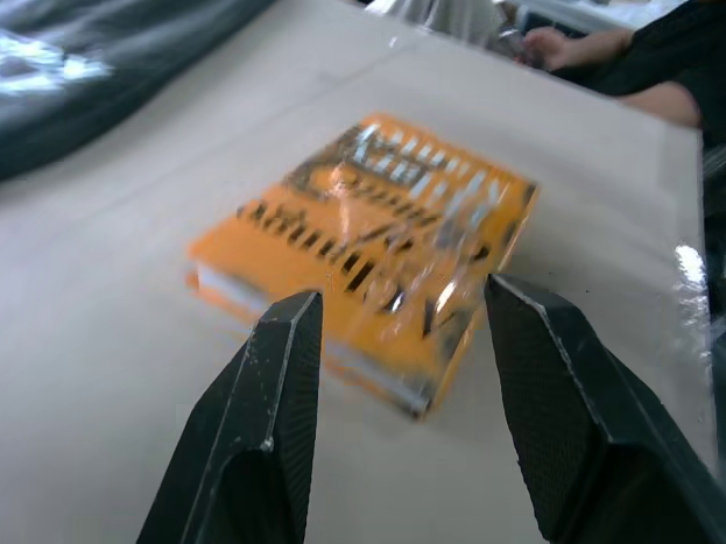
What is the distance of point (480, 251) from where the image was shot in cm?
24.0

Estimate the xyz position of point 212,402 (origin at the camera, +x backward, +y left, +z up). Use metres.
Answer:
(-0.066, 0.022, -0.019)

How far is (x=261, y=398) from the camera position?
63mm

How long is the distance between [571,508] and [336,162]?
0.242 metres

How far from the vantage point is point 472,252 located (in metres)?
0.238

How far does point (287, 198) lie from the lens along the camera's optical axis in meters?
0.247

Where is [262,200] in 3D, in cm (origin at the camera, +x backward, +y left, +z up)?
(-24.3, 5.3, 3.8)

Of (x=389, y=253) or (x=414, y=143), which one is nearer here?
(x=389, y=253)

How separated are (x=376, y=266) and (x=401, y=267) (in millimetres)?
12

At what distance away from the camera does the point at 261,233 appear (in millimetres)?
226

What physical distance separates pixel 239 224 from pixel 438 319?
0.108m

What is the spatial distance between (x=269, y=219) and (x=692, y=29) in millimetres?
1024

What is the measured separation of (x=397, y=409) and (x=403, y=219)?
0.345 ft

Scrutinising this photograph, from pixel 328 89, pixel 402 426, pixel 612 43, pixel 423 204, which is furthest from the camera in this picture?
pixel 612 43

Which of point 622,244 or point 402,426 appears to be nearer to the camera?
point 402,426

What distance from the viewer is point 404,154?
0.298 metres

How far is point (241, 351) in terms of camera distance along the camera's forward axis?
7.3cm

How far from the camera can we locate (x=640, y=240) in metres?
0.353

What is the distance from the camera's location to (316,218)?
238mm

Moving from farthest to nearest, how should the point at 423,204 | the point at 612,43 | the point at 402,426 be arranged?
1. the point at 612,43
2. the point at 423,204
3. the point at 402,426

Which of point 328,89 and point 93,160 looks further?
point 328,89

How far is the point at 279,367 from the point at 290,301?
0.080ft

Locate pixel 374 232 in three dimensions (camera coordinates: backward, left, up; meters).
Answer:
(-0.236, -0.006, 0.020)
